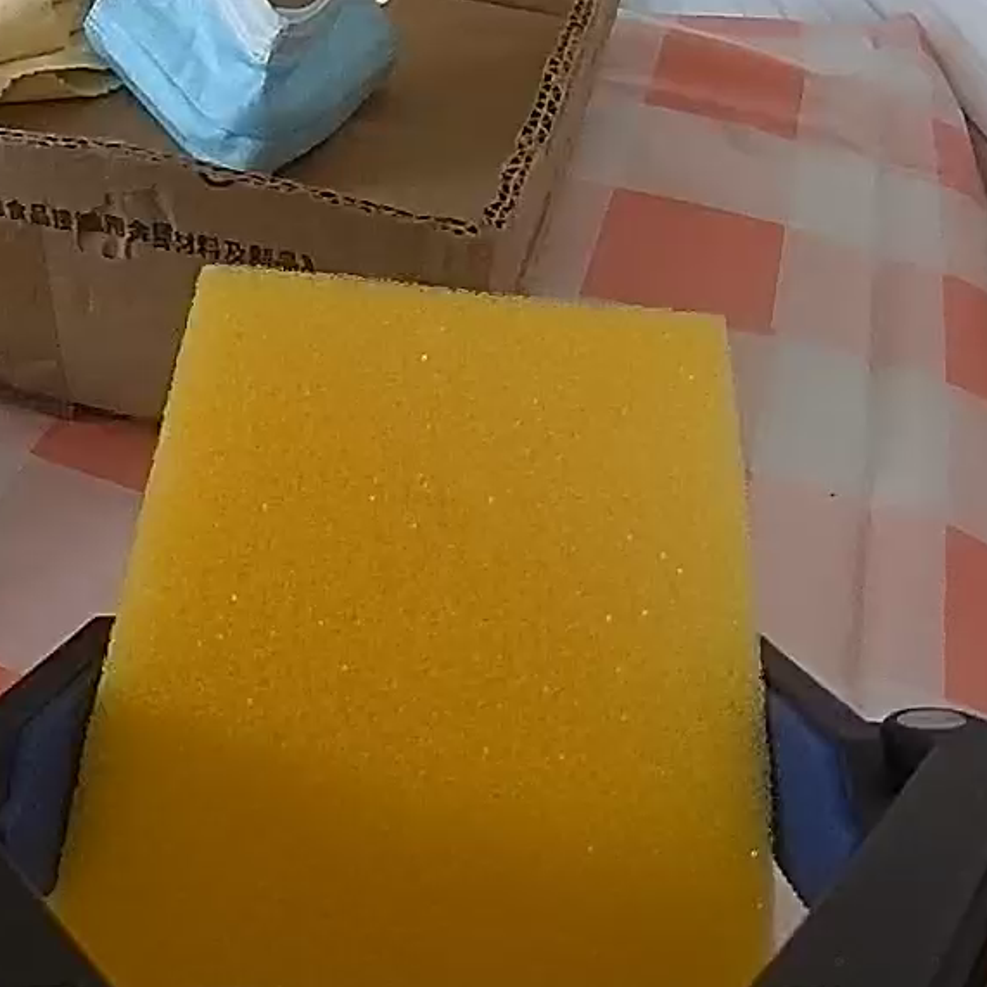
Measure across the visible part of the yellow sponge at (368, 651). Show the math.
Real size ≈ 6.1 cm
Edge pixels: (107, 657), (754, 643)
Apparent size = √((754 − 107)² + (657 − 643)²) = 647 px
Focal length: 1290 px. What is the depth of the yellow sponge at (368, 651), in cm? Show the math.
Distance from the camera = focal length × real size ÷ apparent size = 1290 × 6.1 ÷ 647 = 12.2 cm
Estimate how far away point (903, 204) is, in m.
0.41
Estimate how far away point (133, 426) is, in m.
0.31
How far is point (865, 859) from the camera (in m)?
0.07
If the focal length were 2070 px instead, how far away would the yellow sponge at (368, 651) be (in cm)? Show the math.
Distance from the camera = focal length × real size ÷ apparent size = 2070 × 6.1 ÷ 647 = 19.5 cm
